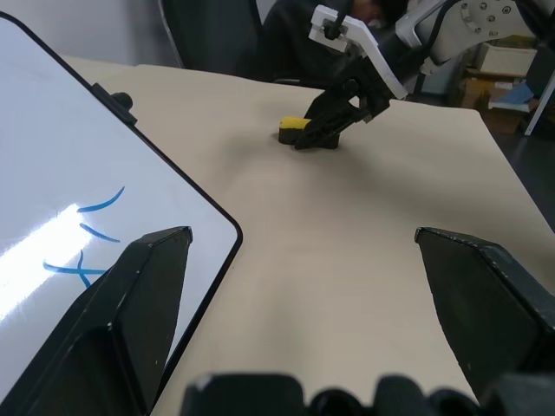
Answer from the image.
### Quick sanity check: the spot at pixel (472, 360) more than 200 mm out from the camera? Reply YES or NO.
NO.

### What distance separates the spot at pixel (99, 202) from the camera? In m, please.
0.219

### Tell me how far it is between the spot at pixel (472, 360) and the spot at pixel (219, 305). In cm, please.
19.9

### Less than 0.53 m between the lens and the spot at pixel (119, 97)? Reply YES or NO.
YES.

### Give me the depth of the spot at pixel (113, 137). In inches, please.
9.7

